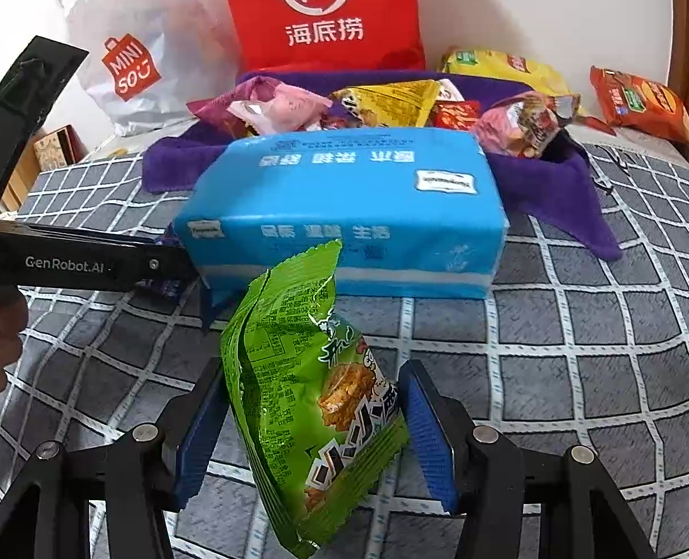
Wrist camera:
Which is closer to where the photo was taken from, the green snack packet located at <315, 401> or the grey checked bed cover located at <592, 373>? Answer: the green snack packet
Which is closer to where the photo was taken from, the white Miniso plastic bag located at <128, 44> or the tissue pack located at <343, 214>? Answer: the tissue pack
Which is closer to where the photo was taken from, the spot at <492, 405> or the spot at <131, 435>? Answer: the spot at <131, 435>
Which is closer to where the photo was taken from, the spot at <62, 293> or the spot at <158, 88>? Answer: the spot at <62, 293>
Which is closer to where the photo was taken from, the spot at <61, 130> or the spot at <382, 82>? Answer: the spot at <382, 82>
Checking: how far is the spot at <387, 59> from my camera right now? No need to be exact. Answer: 348 mm
